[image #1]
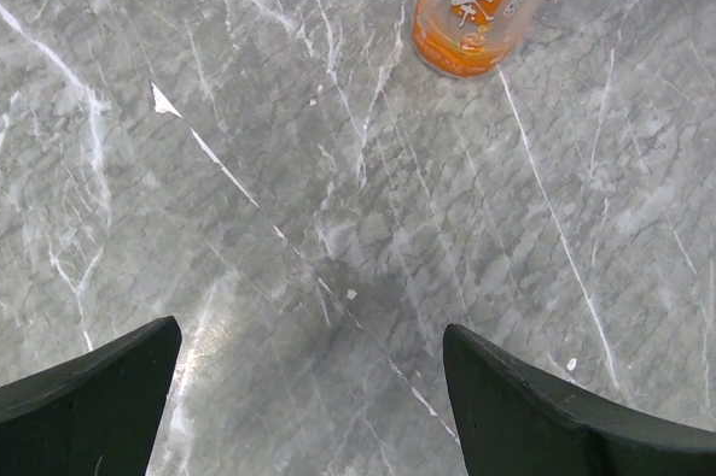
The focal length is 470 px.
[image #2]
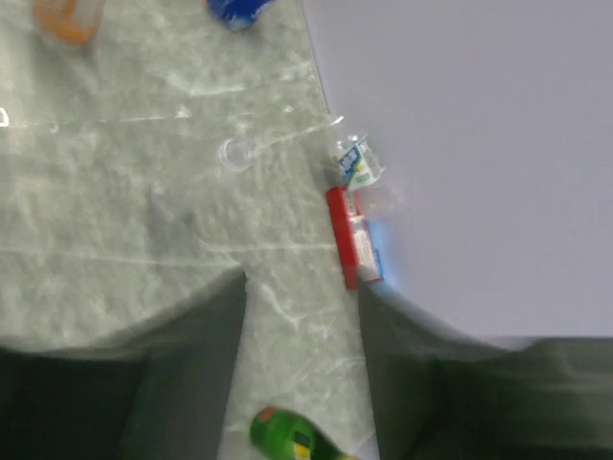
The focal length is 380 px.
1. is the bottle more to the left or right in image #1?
Right
